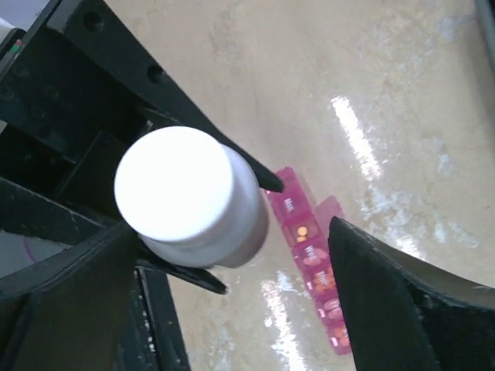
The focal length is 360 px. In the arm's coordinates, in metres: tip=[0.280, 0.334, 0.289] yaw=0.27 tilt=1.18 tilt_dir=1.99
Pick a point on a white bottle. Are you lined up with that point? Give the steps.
White bottle: at (187, 191)
Where the gripper would land, going straight down: (233, 225)
Error right in the image ≈ 0.000 m
Error up in the image ≈ 0.005 m
Image right, in the arm's axes = (cos(yaw), sin(yaw)) = (cos(0.27), sin(0.27)) = (0.964, 0.267)
Image up, in the arm's axes = (-sin(yaw), cos(yaw)) = (-0.267, 0.964)
Move = error right * image right + error up * image up = 0.000 * (0.964, 0.267) + 0.005 * (-0.267, 0.964) = (-0.001, 0.005) m
New position = tip + move = (0.280, 0.334) + (-0.001, 0.005) = (0.279, 0.339) m
Distance to move = sqrt((-0.001)^2 + 0.005^2) = 0.005 m
Lined up (within 0.02 m)? 0.005 < 0.02, so yes
